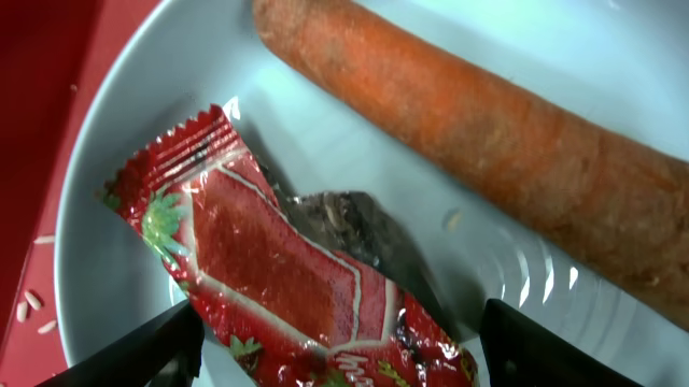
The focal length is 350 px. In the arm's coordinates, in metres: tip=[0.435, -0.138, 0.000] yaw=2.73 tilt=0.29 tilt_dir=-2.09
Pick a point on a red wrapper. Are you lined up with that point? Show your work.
Red wrapper: at (281, 268)
Spot straight below the gripper: (341, 318)
Gap right in the picture ≈ -0.014 m
Gap up in the picture ≈ 0.020 m
Picture right, in the arm's axes = (cos(yaw), sin(yaw)) = (cos(2.73), sin(2.73)) = (-0.916, 0.400)
Picture up, in the arm's axes = (-sin(yaw), cos(yaw)) = (-0.400, -0.916)
Move = gap right × picture right + gap up × picture up = -0.014 × (-0.916, 0.400) + 0.020 × (-0.400, -0.916) = (0.005, -0.024) m
New position = tip + move = (0.435, -0.138) + (0.005, -0.024) = (0.440, -0.162) m
Length of the move = √(0.005² + (-0.024)²) = 0.025 m
Lined up (within 0.02 m)? 0.025 ≥ 0.02, so no
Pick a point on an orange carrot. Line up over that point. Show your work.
Orange carrot: at (486, 140)
Spot straight below the gripper: (341, 318)
Gap right in the picture ≈ 0.027 m
Gap up in the picture ≈ 0.049 m
Picture right, in the arm's axes = (cos(yaw), sin(yaw)) = (cos(2.73), sin(2.73)) = (-0.916, 0.400)
Picture up, in the arm's axes = (-sin(yaw), cos(yaw)) = (-0.400, -0.916)
Move = gap right × picture right + gap up × picture up = 0.027 × (-0.916, 0.400) + 0.049 × (-0.400, -0.916) = (-0.044, -0.034) m
New position = tip + move = (0.435, -0.138) + (-0.044, -0.034) = (0.391, -0.172) m
Length of the move = √((-0.044)² + (-0.034)²) = 0.056 m
Lined up before the move (within 0.02 m)? 0.056 ≥ 0.02, so no
